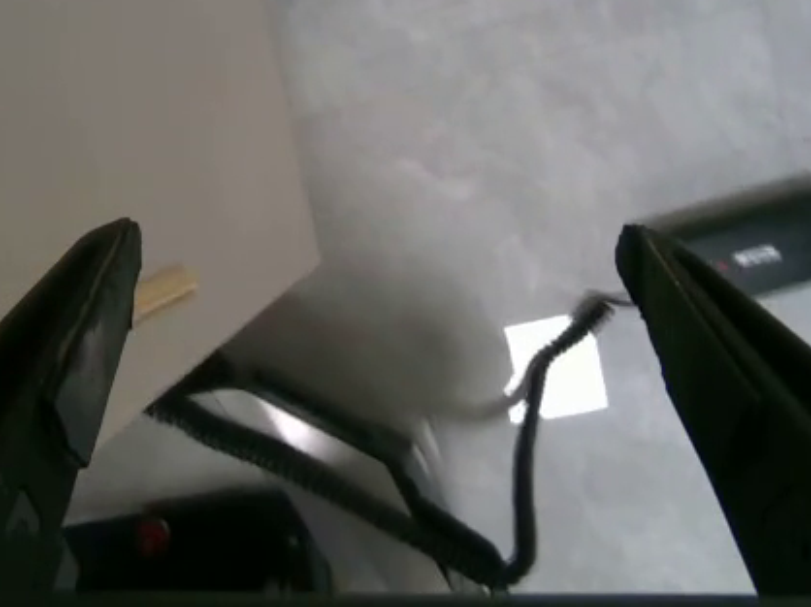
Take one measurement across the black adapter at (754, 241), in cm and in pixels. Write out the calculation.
Real size ≈ 10.7 cm
Edges: (741, 193), (768, 292)
Size in pixels = √((768 − 741)² + (292 − 193)²) = 103 px
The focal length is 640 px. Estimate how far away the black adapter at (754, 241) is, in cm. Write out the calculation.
Depth = focal length × real size ÷ size in pixels = 640 × 10.7 ÷ 103 = 66.5 cm
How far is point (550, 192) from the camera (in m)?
0.699
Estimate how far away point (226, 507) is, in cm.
54.2
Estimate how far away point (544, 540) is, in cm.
77.6
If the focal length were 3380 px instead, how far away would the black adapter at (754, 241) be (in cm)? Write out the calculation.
Depth = focal length × real size ÷ size in pixels = 3380 × 10.7 ÷ 103 = 351.1 cm
